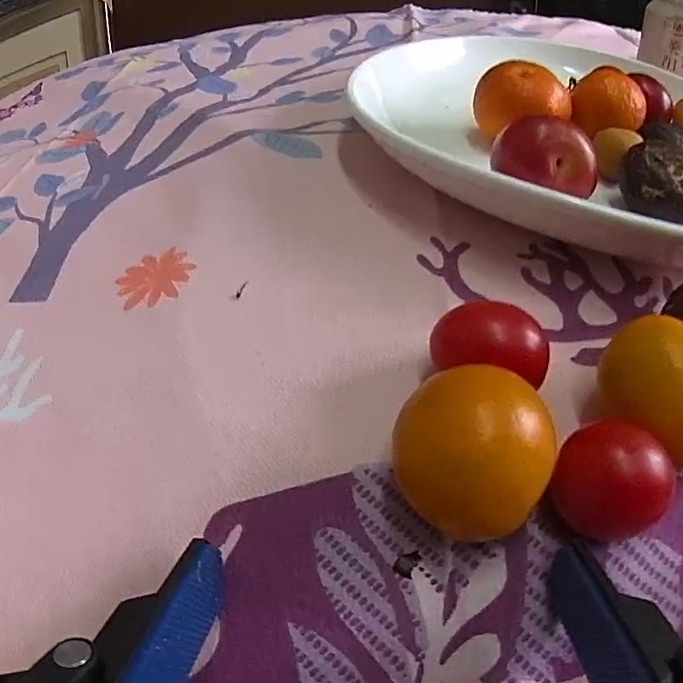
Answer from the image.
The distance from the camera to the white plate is 25.3 cm.
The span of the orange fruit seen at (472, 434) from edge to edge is 3.5 cm.
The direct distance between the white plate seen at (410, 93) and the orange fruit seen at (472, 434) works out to 23.4 cm.
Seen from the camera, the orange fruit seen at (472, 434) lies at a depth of 10.4 cm.
